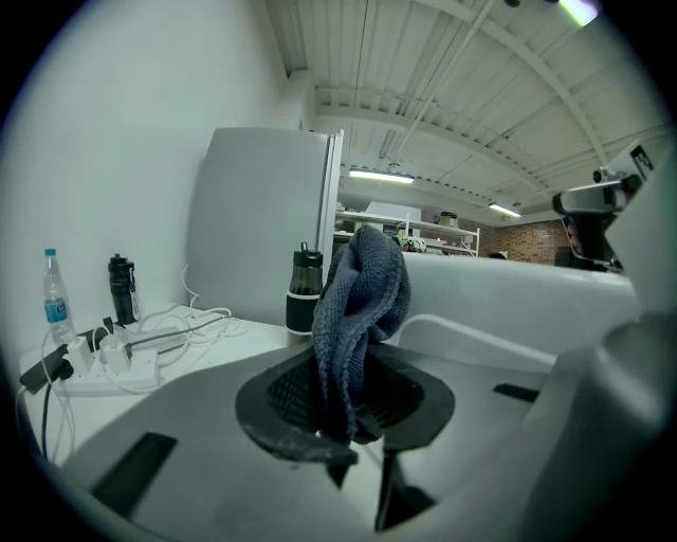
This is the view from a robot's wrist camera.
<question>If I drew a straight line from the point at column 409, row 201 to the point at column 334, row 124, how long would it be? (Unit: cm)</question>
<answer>approx 238 cm</answer>
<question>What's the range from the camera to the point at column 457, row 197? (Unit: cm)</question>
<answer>Close to 316 cm.</answer>
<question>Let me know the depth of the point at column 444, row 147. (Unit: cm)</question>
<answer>I'd say 194 cm.</answer>
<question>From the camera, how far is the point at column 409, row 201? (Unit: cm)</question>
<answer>Roughly 344 cm from the viewpoint.</answer>
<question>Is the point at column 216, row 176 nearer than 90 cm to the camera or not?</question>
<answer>Yes</answer>
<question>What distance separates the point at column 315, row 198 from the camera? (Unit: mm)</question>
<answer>Approximately 556 mm.</answer>
